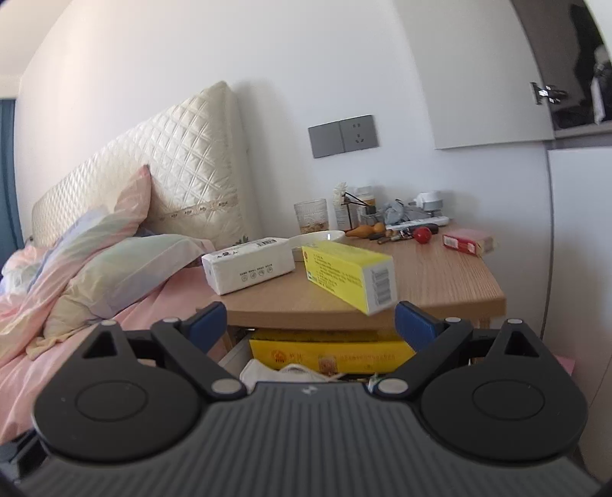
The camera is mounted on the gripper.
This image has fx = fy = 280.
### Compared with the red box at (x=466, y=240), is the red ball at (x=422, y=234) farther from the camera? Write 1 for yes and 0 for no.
1

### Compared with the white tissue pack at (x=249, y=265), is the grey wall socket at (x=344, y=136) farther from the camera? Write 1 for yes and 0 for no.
1

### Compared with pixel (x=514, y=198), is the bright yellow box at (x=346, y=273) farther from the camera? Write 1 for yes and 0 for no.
0

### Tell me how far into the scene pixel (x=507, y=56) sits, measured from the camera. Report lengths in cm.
47.8 cm.

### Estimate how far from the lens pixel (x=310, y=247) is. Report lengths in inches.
15.3 in.

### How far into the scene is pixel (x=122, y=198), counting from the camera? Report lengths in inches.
27.2 in.

